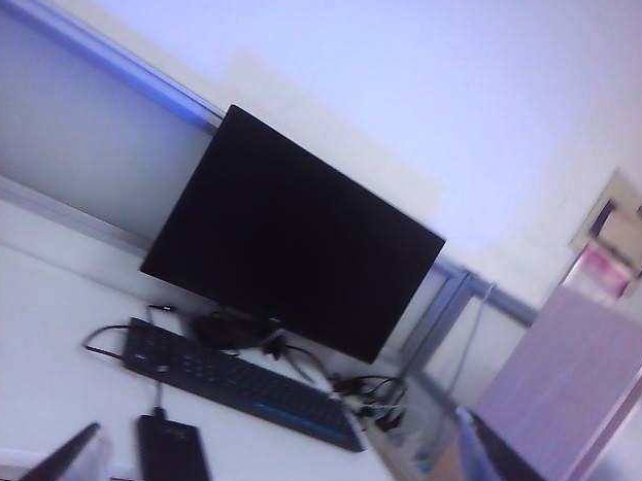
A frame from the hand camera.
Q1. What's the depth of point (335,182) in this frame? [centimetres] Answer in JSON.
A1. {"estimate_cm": 87.8}

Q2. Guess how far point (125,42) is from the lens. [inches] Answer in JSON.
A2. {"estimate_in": 31.9}

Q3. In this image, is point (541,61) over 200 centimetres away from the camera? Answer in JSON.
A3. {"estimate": false}

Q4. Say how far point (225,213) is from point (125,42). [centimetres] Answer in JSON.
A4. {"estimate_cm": 33.8}

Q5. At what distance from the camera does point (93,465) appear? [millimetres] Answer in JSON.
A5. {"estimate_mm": 89}

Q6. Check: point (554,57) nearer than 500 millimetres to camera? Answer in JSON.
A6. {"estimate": false}

